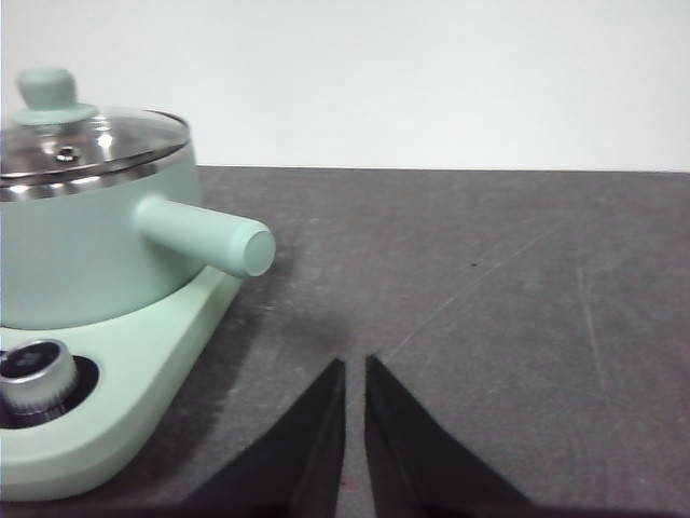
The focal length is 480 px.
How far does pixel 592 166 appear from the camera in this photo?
2.305ft

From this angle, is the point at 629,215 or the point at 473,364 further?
the point at 629,215

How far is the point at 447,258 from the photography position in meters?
0.477

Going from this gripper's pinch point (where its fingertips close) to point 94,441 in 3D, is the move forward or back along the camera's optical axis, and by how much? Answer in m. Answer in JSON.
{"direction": "forward", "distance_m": 0.094}

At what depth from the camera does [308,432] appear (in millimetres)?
85

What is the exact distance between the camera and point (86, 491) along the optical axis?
232 millimetres

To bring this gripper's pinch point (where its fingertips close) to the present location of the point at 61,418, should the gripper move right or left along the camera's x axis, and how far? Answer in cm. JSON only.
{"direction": "left", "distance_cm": 13.5}

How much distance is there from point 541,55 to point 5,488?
694 mm

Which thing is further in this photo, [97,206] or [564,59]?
[564,59]

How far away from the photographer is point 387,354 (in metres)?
0.348

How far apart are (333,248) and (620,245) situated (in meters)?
0.290

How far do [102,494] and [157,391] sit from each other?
0.060 m

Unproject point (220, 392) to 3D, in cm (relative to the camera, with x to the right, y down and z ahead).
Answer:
(-8.7, 8.8, 31.7)

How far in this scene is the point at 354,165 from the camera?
742mm

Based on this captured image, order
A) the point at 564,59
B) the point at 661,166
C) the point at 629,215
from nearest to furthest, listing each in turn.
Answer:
1. the point at 629,215
2. the point at 564,59
3. the point at 661,166

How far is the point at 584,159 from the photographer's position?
2.293 ft

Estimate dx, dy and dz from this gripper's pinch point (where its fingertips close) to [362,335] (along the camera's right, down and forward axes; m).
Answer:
(0.006, 0.030, 0.246)

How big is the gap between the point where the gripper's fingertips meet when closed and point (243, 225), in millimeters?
145

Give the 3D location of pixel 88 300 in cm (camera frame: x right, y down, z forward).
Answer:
(-15.4, 2.5, 28.5)

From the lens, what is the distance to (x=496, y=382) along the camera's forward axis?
321 mm

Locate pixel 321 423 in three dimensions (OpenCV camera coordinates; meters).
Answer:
(-0.006, 0.030, 0.088)

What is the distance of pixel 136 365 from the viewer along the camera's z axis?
25.7 cm

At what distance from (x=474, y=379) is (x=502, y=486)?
0.265m

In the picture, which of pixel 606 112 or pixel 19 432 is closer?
pixel 19 432

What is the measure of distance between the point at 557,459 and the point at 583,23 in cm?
56.9

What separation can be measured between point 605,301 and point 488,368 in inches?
5.57

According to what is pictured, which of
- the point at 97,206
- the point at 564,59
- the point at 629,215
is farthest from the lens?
the point at 564,59
